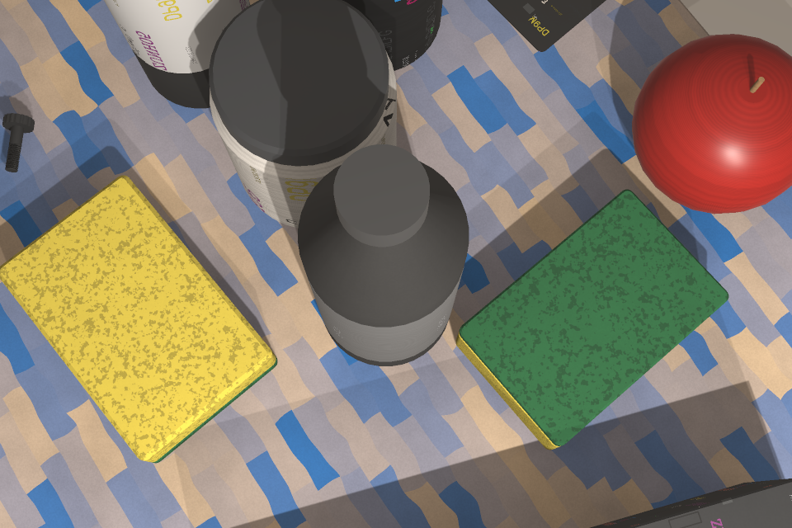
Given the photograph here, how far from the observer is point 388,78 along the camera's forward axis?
38.8cm

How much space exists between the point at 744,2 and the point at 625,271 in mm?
1064

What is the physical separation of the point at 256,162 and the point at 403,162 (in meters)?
0.108

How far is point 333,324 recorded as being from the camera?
0.393 m

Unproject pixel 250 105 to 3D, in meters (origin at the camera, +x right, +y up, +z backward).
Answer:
(-0.057, 0.062, -0.379)

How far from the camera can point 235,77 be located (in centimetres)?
38.2

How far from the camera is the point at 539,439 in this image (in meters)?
0.436

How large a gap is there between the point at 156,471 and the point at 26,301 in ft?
0.315

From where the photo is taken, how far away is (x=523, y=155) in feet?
1.567

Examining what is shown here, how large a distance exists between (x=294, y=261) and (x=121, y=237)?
8.1cm

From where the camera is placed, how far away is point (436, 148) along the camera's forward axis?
0.479 meters

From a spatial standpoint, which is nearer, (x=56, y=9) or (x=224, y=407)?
(x=224, y=407)

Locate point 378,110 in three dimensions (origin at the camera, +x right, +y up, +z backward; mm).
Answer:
(-7, 60, -381)

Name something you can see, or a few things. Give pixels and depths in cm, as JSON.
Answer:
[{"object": "bottle", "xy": [384, 254], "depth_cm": 31.7}]

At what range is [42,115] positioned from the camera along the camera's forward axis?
19.00 inches

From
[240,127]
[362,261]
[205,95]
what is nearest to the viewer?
[362,261]

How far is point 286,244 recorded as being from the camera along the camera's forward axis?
1.529 feet

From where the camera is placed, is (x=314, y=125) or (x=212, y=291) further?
(x=212, y=291)
